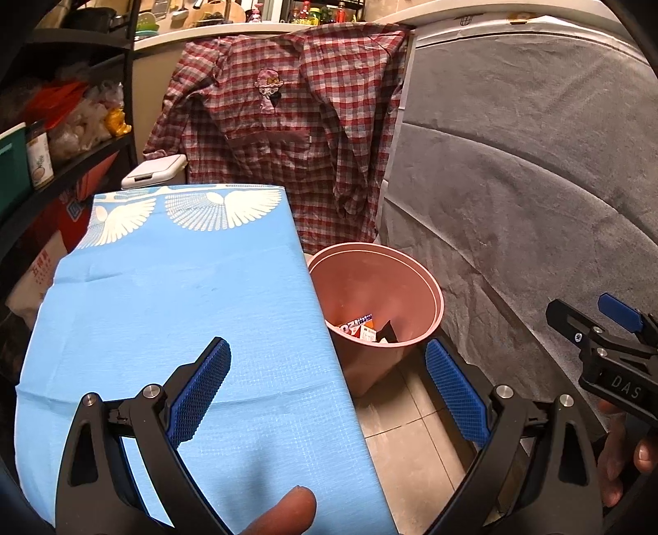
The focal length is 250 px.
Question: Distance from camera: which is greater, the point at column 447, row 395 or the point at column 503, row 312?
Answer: The point at column 503, row 312 is further away.

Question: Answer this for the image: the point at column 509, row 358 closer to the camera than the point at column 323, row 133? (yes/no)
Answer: yes

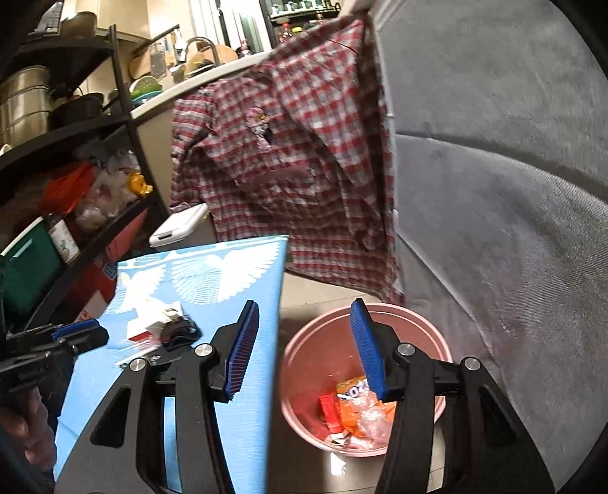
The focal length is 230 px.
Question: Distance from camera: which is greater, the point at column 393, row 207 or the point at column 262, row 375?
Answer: The point at column 393, row 207 is further away.

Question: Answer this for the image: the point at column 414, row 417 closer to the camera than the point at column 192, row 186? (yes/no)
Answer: yes

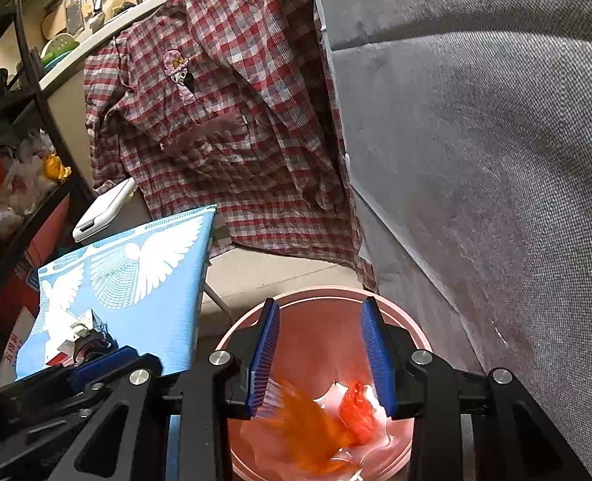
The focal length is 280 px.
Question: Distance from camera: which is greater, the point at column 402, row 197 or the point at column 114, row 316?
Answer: The point at column 114, row 316 is further away.

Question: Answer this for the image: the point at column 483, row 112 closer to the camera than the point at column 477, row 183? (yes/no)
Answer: yes

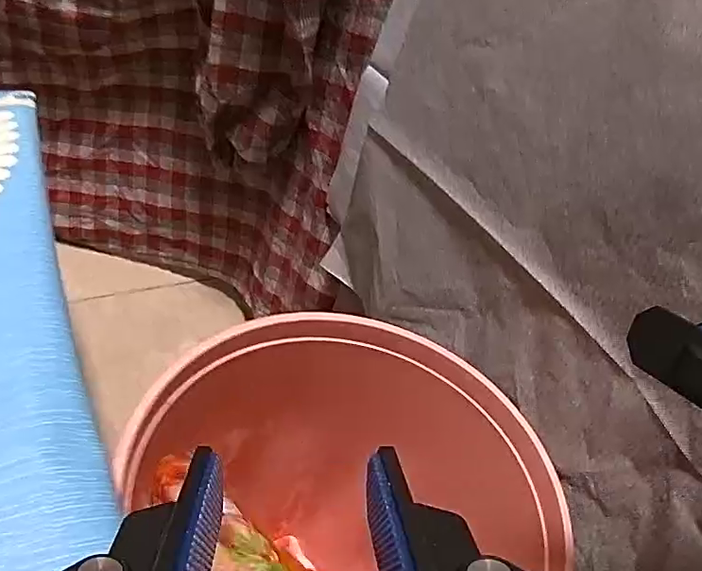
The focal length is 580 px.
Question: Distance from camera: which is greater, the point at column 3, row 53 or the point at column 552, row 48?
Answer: The point at column 3, row 53 is further away.

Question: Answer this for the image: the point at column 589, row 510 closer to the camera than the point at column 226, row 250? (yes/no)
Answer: yes

